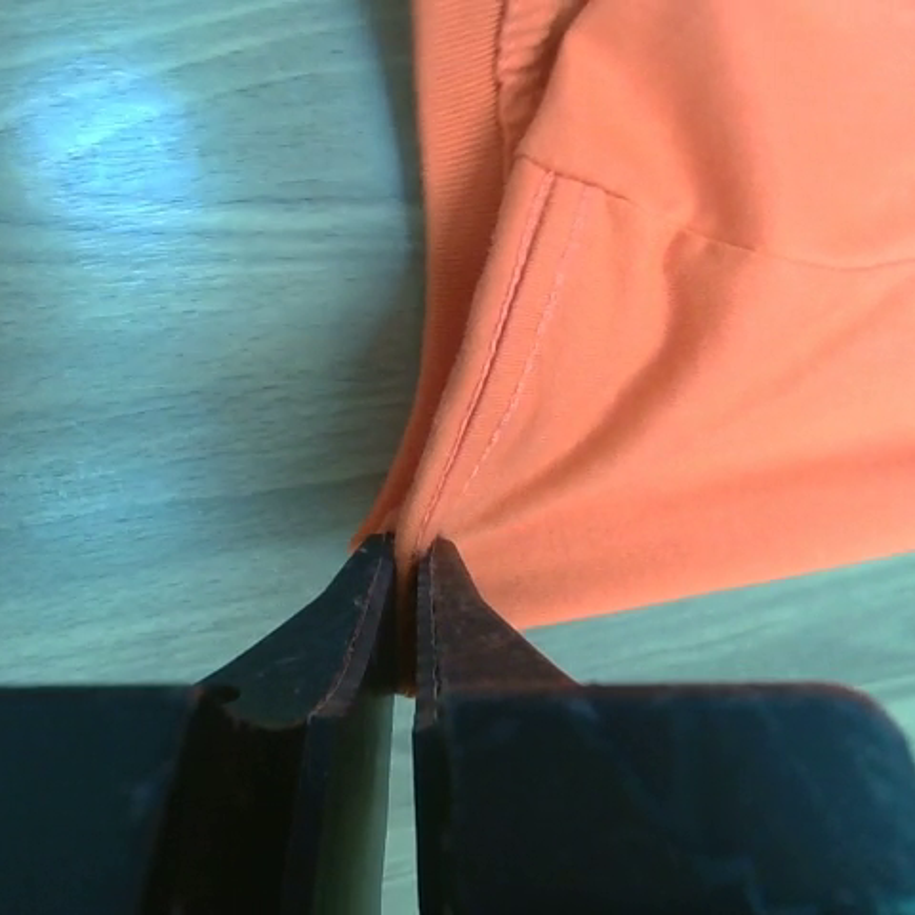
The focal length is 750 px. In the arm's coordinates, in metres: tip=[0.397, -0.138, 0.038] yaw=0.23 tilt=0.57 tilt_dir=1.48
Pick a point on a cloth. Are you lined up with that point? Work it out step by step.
Cloth: at (732, 347)
Spot straight below the gripper: (398, 516)
Gap right in the picture: about 0.075 m
Gap up in the picture: about 0.035 m
Picture right, in the arm's axes = (cos(yaw), sin(yaw)) = (cos(0.23), sin(0.23)) = (0.974, 0.228)
Picture up, in the arm's axes = (-sin(yaw), cos(yaw)) = (-0.228, 0.974)
Move = gap right * picture right + gap up * picture up = 0.075 * (0.974, 0.228) + 0.035 * (-0.228, 0.974) = (0.065, 0.051) m
Target = tip + move = (0.397, -0.138) + (0.065, 0.051) = (0.462, -0.087) m
Length of the move = sqrt(0.065^2 + 0.051^2) = 0.083 m
Lined up (within 0.02 m)? 0.083 >= 0.02, so no
